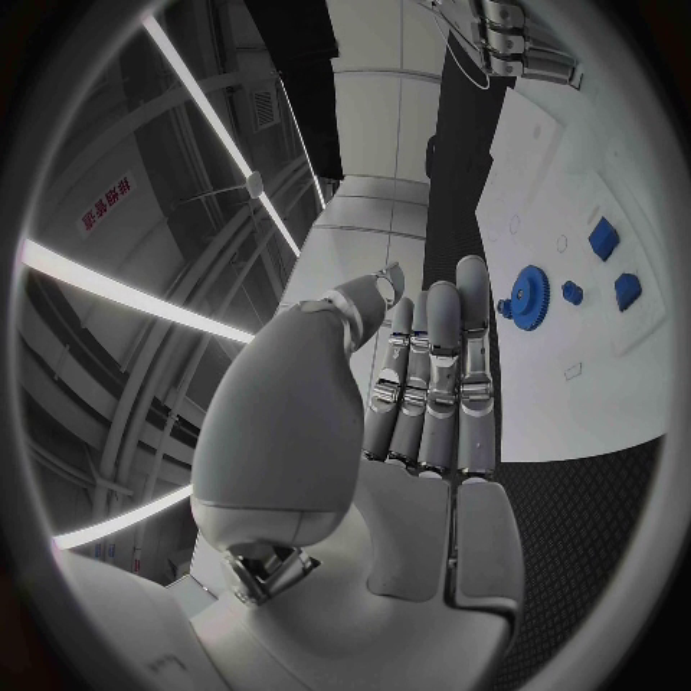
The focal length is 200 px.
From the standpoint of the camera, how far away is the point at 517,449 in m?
0.170

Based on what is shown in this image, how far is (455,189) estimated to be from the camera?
0.461m

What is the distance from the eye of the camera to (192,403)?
1.930 metres

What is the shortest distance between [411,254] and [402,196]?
77.9cm

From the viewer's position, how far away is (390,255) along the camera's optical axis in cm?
160.3

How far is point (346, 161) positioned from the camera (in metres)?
1.669

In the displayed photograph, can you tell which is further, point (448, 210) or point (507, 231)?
point (448, 210)

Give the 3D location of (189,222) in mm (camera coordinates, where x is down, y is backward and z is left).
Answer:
(-1277, -1818, 2061)

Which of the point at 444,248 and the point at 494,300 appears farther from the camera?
the point at 444,248

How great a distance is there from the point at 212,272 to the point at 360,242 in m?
1.692

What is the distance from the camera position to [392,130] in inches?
49.97

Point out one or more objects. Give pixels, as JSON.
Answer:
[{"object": "gear", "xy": [527, 298]}]

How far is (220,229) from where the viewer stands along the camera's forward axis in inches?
82.41

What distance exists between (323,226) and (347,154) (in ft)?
2.162

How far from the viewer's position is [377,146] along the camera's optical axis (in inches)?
56.71

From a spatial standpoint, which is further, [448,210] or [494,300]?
[448,210]

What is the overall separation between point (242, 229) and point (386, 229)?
1.768 m

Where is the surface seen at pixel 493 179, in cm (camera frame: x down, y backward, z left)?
(-23.9, -24.6, -25.6)
